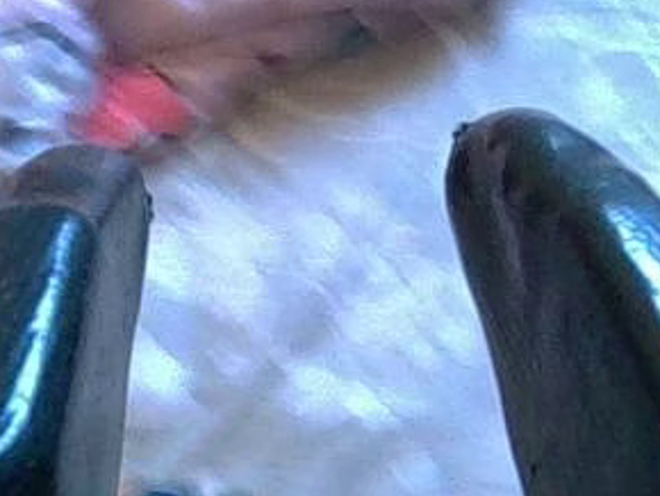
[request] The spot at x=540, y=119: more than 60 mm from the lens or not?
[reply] yes
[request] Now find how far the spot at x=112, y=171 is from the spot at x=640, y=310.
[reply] Estimated: 48 mm.
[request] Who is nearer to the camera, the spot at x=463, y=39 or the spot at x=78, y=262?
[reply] The spot at x=78, y=262, I think.
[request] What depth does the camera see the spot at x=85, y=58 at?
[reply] 507 mm or so.
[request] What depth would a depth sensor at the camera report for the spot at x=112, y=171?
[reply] Maybe 85 mm.
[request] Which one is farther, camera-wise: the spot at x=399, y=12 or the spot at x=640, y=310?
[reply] The more distant is the spot at x=399, y=12.
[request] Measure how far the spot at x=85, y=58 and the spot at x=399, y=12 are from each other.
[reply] 213 mm
